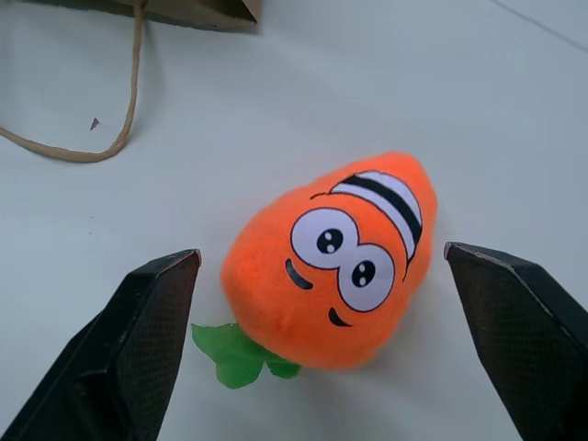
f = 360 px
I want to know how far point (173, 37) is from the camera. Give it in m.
0.198 m
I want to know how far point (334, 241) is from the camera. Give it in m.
0.116 m
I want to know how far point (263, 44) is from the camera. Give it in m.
0.202 m
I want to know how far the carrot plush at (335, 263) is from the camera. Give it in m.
0.114 m
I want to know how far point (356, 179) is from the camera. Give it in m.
0.134 m
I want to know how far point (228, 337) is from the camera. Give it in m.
0.131 m
